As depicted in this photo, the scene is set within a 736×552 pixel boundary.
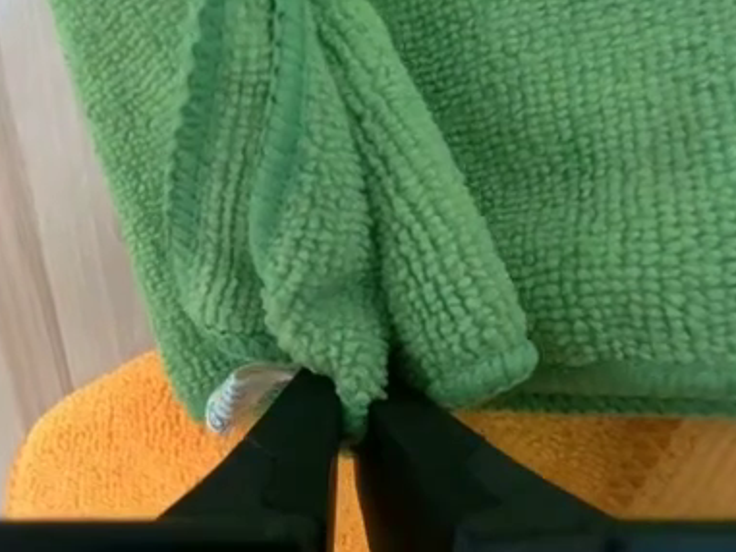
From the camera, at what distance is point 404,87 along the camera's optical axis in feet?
0.319

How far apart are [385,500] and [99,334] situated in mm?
97

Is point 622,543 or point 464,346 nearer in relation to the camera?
point 622,543

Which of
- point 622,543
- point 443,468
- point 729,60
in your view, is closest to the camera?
point 622,543

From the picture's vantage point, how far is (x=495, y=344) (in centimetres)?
9.2

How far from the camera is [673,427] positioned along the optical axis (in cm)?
10.1

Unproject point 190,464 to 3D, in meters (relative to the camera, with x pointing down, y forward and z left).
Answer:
(0.039, 0.127, 0.037)

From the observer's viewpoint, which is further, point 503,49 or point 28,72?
point 28,72

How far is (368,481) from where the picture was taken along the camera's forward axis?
9.1 centimetres

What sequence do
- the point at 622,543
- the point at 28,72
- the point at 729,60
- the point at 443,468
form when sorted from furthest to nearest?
the point at 28,72 → the point at 729,60 → the point at 443,468 → the point at 622,543

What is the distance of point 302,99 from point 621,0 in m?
0.048

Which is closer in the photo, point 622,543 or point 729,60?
point 622,543

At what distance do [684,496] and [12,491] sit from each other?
14.4cm

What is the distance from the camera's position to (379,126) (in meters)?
0.096

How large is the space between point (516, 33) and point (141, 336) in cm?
10.1

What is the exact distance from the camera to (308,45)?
3.83 inches

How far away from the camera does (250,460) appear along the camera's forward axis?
6.8 centimetres

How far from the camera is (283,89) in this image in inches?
3.77

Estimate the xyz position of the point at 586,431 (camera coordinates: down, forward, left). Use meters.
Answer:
(0.025, 0.104, -0.034)

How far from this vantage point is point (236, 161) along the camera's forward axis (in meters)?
0.100

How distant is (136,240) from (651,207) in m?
0.085

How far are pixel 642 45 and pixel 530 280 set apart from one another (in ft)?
0.121

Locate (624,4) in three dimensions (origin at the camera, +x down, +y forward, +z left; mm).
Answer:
(-39, 96, -37)
